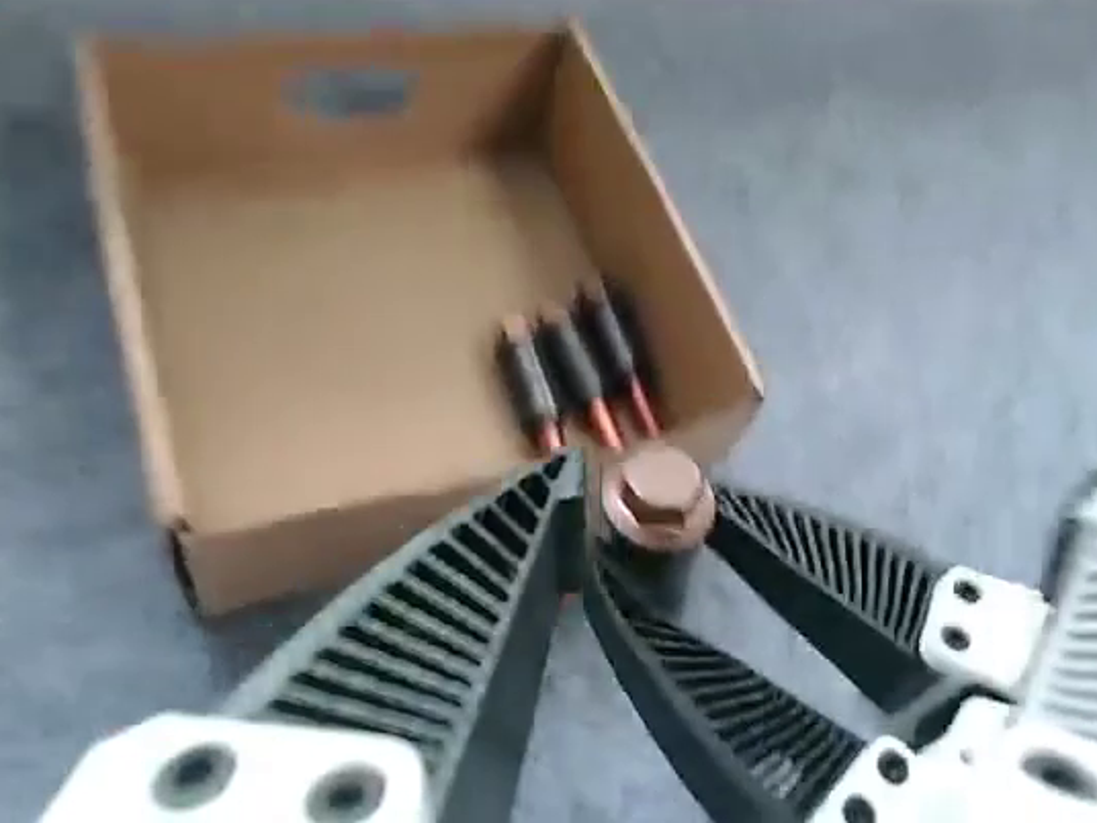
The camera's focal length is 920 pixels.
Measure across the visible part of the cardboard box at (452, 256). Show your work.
True size ≈ 17.6 cm
Edges: (119, 334), (672, 206)
Size in the image = √((672 − 119)² + (334 − 206)²) = 568 px
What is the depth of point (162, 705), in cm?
27.2
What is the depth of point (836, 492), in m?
0.352
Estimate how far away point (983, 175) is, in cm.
49.4
